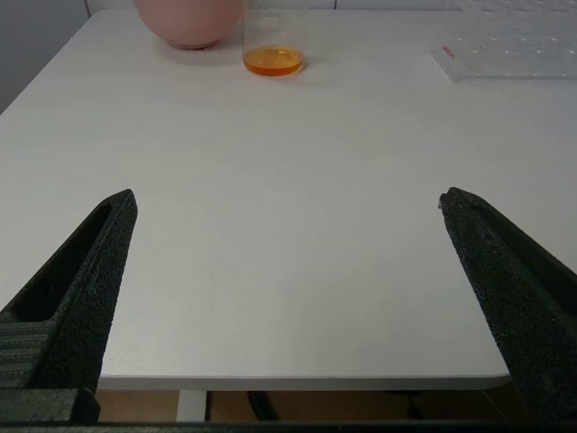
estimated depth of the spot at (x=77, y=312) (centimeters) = 7.7
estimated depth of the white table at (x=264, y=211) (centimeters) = 29.7
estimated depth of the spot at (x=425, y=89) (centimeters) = 43.8
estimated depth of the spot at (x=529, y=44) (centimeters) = 51.5
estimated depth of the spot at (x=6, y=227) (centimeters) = 27.3
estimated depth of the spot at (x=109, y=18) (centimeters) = 56.0
